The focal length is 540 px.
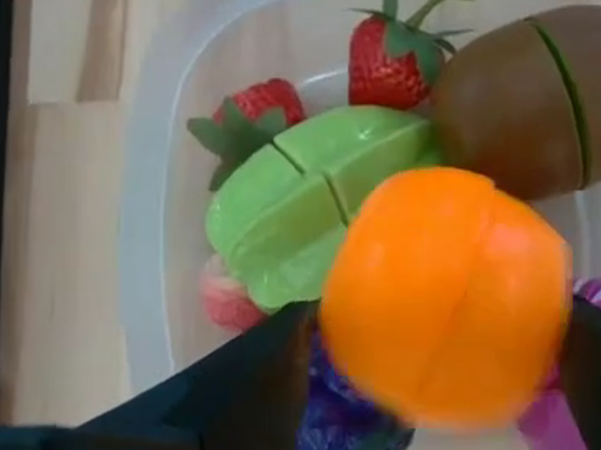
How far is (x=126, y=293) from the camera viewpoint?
0.572ft

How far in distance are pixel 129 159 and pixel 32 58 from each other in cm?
9.0

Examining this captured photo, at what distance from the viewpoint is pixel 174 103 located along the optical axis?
17.9 centimetres

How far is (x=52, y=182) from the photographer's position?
0.23 meters

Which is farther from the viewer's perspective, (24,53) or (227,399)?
(24,53)

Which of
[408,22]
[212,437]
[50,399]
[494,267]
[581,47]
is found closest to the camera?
[212,437]

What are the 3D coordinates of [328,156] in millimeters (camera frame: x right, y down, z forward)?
(8, -19, 149)

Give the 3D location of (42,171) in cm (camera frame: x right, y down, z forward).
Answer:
(-10.0, -2.1, 22.8)

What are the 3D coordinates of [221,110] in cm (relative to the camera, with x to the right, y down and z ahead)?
(-2.4, -3.6, 17.5)

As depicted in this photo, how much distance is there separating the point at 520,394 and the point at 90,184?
0.18 m

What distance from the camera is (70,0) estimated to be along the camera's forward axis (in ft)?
0.76

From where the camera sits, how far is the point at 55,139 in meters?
0.23

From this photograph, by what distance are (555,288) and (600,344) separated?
0.50 inches

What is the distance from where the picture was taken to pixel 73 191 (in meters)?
0.22

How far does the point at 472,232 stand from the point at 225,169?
0.10 m

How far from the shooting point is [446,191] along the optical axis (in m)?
0.10

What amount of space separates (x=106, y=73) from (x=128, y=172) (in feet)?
0.22

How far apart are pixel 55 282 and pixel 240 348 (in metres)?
0.16

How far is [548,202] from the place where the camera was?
0.562ft

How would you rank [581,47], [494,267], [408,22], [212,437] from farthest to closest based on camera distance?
[408,22] > [581,47] > [494,267] > [212,437]

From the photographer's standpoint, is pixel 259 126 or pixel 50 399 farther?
pixel 50 399

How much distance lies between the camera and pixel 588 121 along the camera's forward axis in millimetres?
125

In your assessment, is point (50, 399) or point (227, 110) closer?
point (227, 110)
